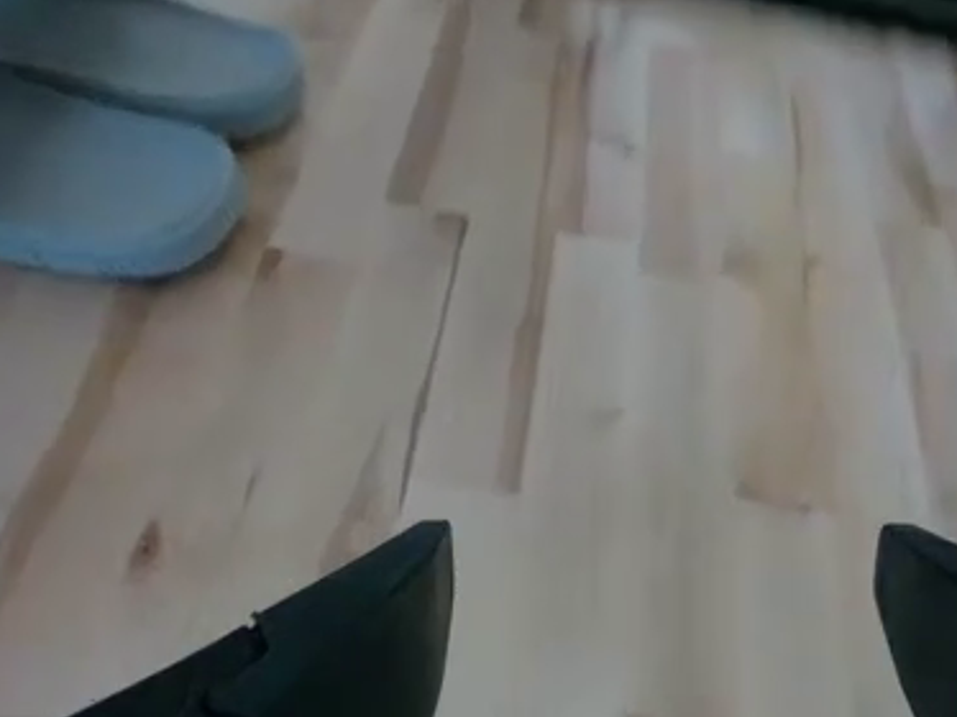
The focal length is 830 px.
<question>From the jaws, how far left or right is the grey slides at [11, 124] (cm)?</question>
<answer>28.8cm left.</answer>
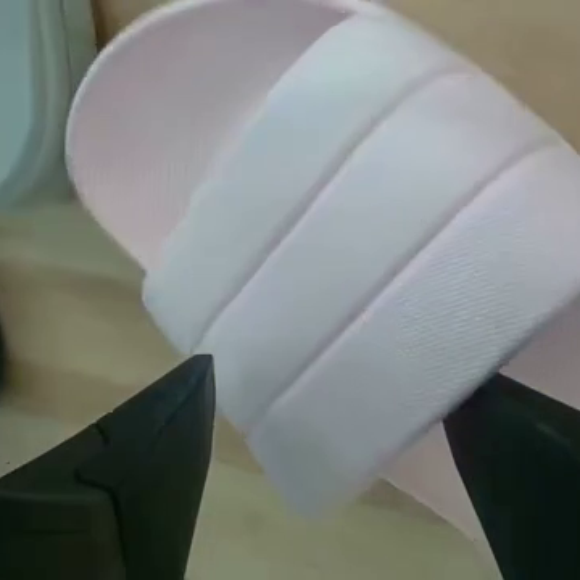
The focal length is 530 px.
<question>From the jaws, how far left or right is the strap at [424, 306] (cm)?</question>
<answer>1.5cm right.</answer>
